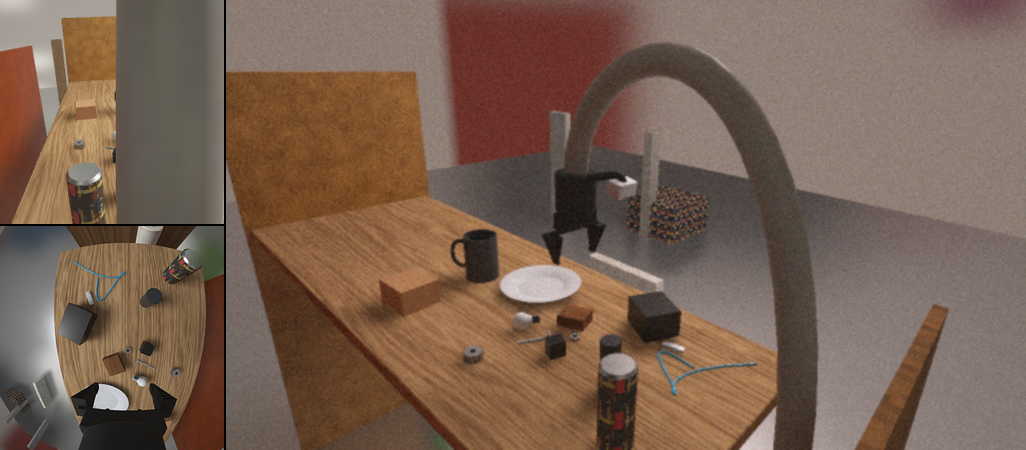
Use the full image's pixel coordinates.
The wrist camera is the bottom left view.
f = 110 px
In the wrist camera image, what side-to-side and up-down translation aligns the tool tip with the box at 77,323?
4.6 inches left, 3.6 inches up
Which one is closer to the fingertips here, the bulb or the block at 114,364?
the block
How far forward of the tool tip is the box at 77,323, along the tool axis?
around 4.2 inches
